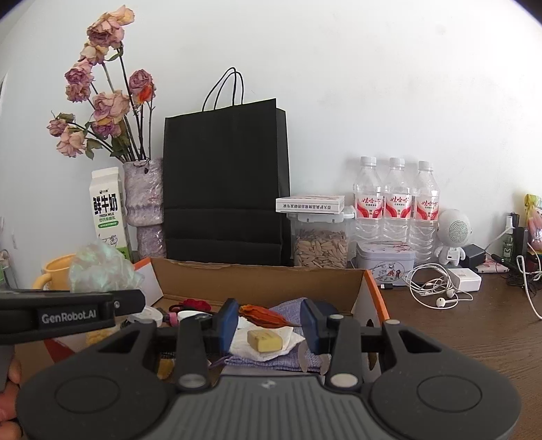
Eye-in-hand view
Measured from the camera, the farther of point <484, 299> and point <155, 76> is point <155, 76>.
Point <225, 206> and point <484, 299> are 51 centimetres apart.
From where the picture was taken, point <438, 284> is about 38 centimetres away.
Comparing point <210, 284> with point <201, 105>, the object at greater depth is point <201, 105>.
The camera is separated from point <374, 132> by 50 centimetres.
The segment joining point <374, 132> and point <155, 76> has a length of 58 centimetres.
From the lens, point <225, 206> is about 49 centimetres away.
